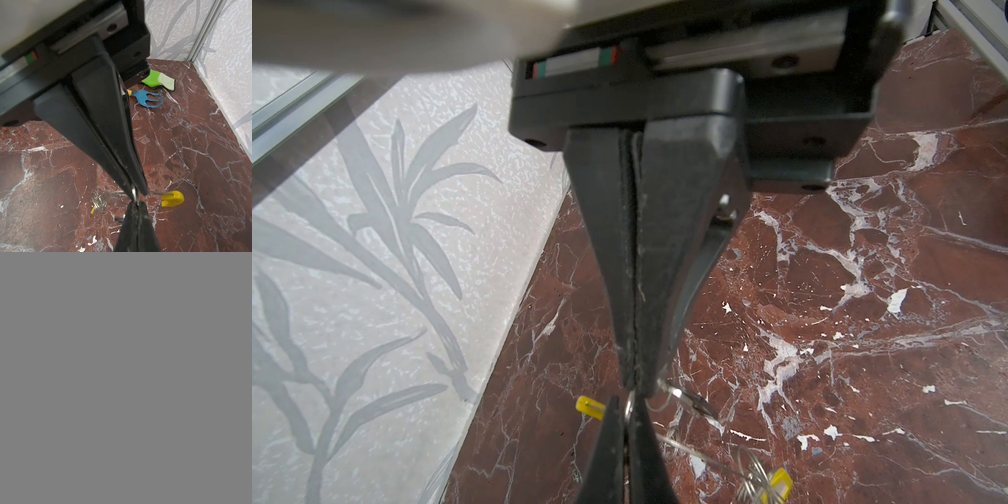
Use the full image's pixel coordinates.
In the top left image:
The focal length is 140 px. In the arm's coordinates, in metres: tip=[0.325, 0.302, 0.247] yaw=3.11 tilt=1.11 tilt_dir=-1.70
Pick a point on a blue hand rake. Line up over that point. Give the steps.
Blue hand rake: at (148, 99)
Where the gripper would land: (111, 228)
Offset right in the picture ≈ 0.094 m
Offset up in the picture ≈ 0.347 m
Picture right, in the arm's axes = (cos(yaw), sin(yaw)) = (cos(3.11), sin(3.11)) = (-1.000, 0.032)
Picture up, in the arm's axes = (-sin(yaw), cos(yaw)) = (-0.032, -1.000)
Move = offset right × picture right + offset up × picture up = 0.094 × (-1.000, 0.032) + 0.347 × (-0.032, -1.000) = (-0.105, -0.344) m
Goal = tip + move = (0.325, 0.302) + (-0.105, -0.344) = (0.220, -0.042) m
Length of the move = √((-0.105)² + (-0.344)²) = 0.360 m
Lined up before moving (within 0.02 m)? 0.360 ≥ 0.02, so no
